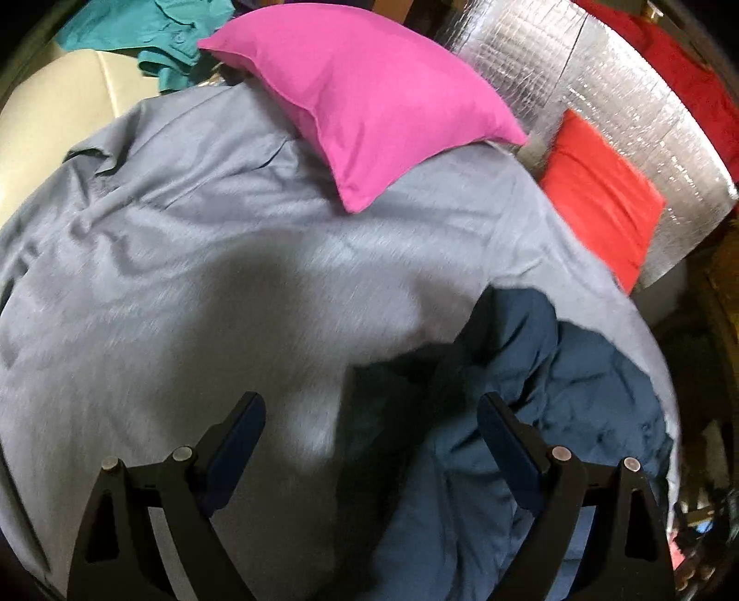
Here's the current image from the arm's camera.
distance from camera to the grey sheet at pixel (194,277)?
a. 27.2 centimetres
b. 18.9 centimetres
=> b
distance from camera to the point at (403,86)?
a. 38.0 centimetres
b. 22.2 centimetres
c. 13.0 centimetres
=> b
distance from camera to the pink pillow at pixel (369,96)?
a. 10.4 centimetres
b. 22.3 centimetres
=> b
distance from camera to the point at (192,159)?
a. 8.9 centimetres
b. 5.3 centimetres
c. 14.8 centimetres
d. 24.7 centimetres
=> d
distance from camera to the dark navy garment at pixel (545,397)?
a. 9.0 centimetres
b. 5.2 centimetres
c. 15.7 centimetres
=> c
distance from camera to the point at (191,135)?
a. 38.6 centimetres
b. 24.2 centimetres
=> b
